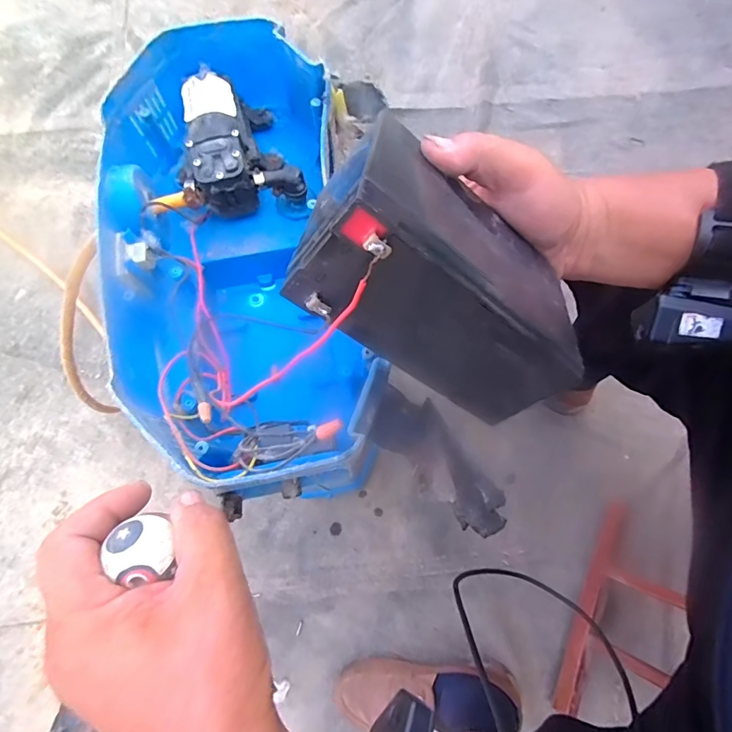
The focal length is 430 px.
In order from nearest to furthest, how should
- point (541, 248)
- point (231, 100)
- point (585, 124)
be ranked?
1. point (541, 248)
2. point (231, 100)
3. point (585, 124)

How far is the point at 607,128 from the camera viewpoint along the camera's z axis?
35.06 inches

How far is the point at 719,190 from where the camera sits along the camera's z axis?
25.6 centimetres

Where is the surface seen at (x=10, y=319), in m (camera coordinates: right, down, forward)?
(-0.617, -0.080, 0.766)

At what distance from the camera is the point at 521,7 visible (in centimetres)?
96.5

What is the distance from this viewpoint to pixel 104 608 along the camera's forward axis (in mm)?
174

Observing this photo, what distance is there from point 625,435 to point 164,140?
77.6cm

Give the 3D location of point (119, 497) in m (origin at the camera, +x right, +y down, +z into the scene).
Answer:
(-0.120, 0.064, 0.213)

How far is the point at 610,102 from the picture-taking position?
2.984ft

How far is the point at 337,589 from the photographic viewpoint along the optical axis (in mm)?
663

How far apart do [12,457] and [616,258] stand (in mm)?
872

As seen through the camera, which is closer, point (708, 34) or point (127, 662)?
point (127, 662)

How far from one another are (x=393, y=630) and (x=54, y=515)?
0.56 metres

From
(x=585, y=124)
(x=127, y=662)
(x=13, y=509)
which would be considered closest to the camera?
(x=127, y=662)

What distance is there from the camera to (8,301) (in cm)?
77.5

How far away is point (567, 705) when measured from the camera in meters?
0.59

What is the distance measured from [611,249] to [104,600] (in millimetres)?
329

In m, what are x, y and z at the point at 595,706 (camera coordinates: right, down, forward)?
(0.314, 0.464, 0.583)

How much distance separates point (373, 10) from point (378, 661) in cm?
127.0

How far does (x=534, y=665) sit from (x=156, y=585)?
2.171 feet

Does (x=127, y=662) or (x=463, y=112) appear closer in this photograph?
(x=127, y=662)

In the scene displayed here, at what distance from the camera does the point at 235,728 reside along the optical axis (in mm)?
165

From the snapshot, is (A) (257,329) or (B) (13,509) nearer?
(A) (257,329)
